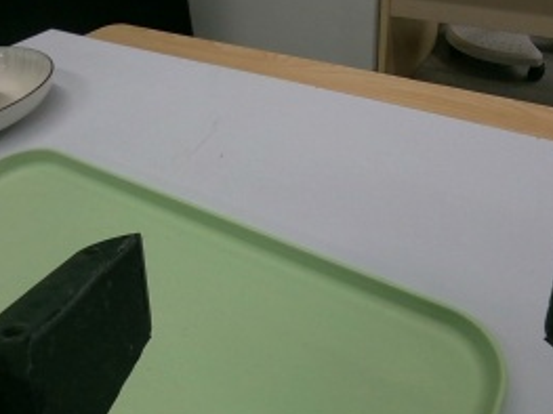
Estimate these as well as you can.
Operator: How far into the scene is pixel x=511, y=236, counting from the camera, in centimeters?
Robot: About 26.8 cm
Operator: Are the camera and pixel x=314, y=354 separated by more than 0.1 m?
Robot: Yes
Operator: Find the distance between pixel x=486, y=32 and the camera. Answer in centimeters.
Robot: About 171.2 cm
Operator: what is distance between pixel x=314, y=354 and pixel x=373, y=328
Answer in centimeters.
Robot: About 3.3 cm
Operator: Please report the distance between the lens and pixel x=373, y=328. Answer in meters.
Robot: About 0.227 m
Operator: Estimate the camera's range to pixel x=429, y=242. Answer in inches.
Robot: About 10.7 in
